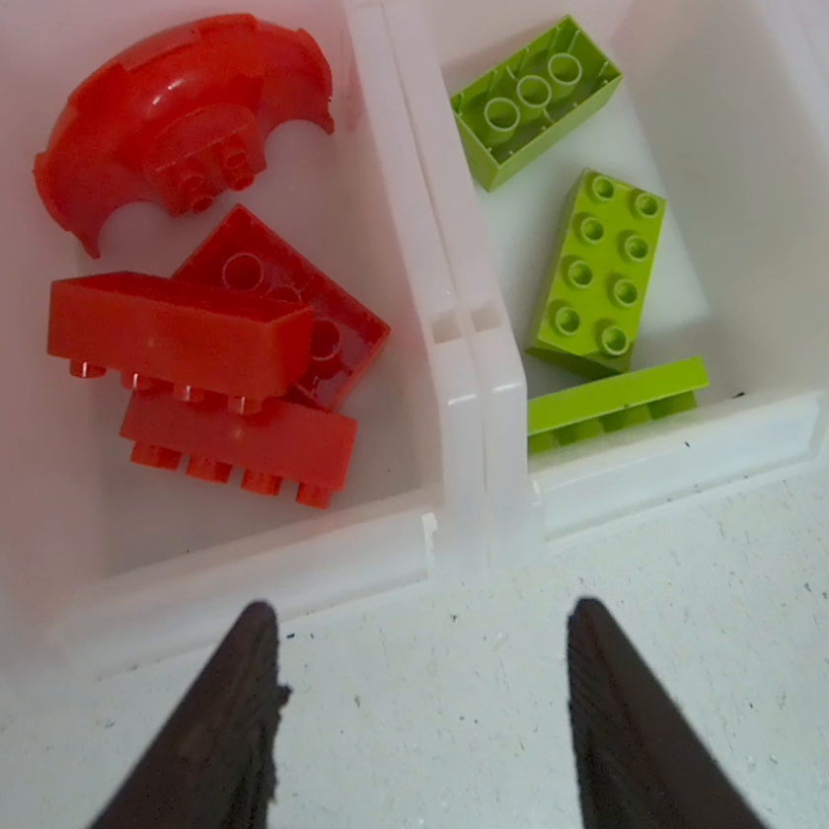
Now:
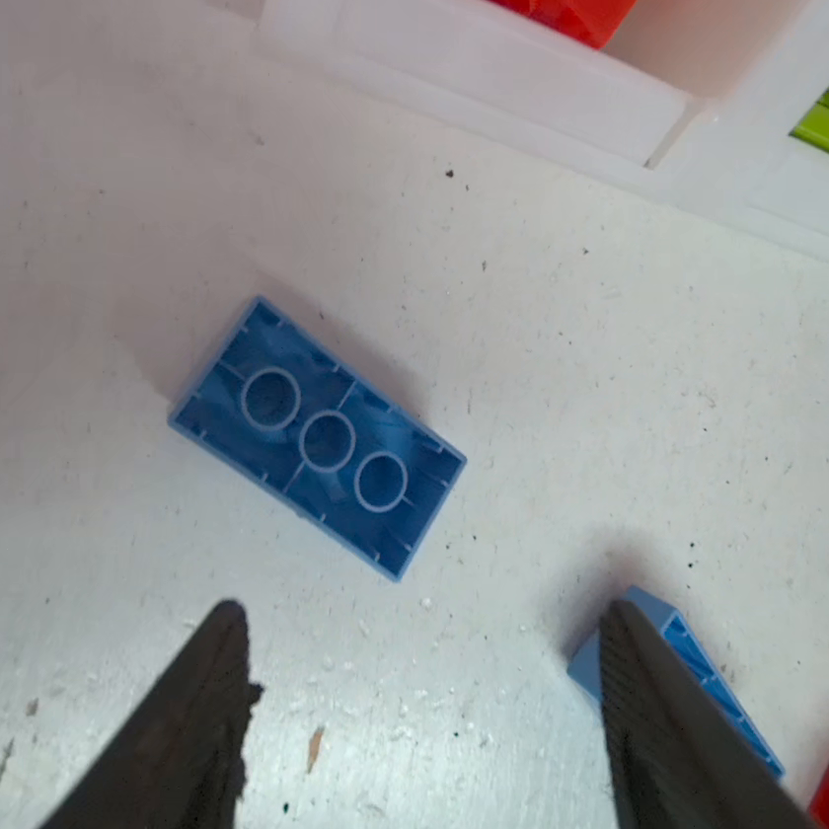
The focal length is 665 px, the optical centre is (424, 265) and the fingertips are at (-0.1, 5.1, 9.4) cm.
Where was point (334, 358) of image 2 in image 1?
out of view
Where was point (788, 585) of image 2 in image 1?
out of view
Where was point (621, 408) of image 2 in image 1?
[558, 754]
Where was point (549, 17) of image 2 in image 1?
[291, 492]
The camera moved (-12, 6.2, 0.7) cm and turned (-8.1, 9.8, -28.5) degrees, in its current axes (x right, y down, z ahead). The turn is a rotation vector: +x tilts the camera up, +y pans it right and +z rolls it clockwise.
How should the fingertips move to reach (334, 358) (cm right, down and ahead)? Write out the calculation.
Same point in image 1: out of view, so can't triangulate
Depth: about 15.2 cm
Right of the camera = (x - centre x) * depth / focal length = (334 - 424) * 15.2 / 665 = -2.1 cm
Down from the camera = (y - centre y) * depth / focal length = (358 - 265) * 15.2 / 665 = 2.1 cm
From the fingertips = (right, down, depth) - fingertips = (-2.1, 2.1, 15.2) - (-0.1, 5.1, 9.4) = (-2.0, -3.0, 5.8) cm
Between the fingers? no
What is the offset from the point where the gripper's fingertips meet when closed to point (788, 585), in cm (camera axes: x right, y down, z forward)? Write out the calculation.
Same point in image 1: out of view, so can't triangulate
Depth: about 23.1 cm
Right of the camera: about 12.6 cm
Down from the camera: about 10.4 cm
From the fingertips = (right, down, depth) - fingertips = (12.6, 10.4, 23.1) - (-0.1, 5.1, 9.4) = (12.7, 5.3, 13.7) cm
Between the fingers? no
